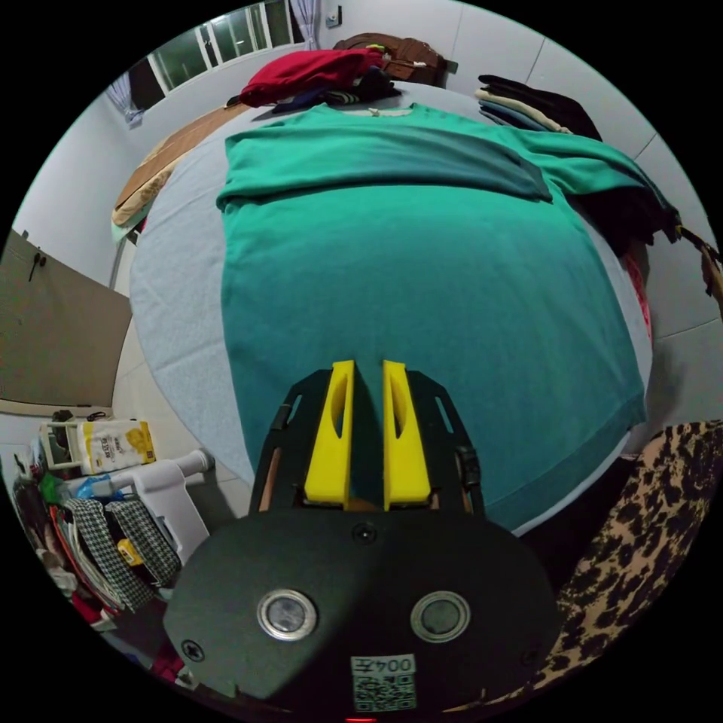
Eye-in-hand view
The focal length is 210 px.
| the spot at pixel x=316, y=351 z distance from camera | 202 mm |
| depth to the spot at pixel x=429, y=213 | 228 mm |
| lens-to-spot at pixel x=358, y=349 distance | 204 mm |
